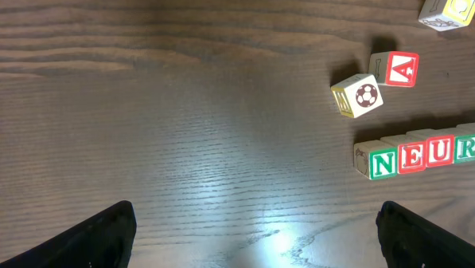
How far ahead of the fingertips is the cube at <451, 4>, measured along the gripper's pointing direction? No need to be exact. ~0.18 m
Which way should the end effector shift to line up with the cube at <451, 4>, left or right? Right
